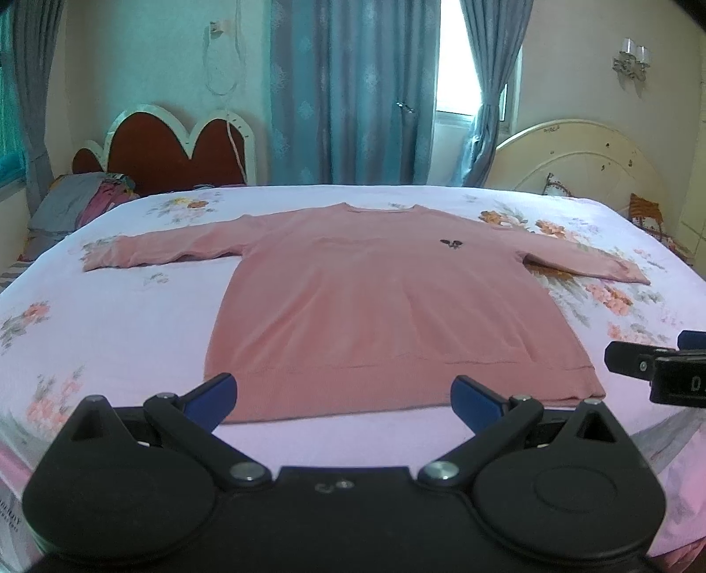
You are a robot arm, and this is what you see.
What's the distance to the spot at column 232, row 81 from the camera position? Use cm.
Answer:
140.8 centimetres
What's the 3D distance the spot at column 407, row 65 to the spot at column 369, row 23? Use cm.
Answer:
29.5 centimetres
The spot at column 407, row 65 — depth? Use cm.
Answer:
129.4 centimetres
